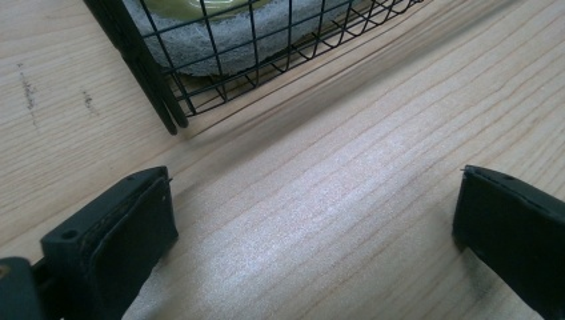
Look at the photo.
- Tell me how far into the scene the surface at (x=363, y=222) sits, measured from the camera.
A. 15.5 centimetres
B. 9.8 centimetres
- B
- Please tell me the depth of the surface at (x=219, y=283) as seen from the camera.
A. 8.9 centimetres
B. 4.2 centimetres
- A
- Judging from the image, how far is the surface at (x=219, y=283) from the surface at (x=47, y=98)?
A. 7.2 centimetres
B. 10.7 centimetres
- B
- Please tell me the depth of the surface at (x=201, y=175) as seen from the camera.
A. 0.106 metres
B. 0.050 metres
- A
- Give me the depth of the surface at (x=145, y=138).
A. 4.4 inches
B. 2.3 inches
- A
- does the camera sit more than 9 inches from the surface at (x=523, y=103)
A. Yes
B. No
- B
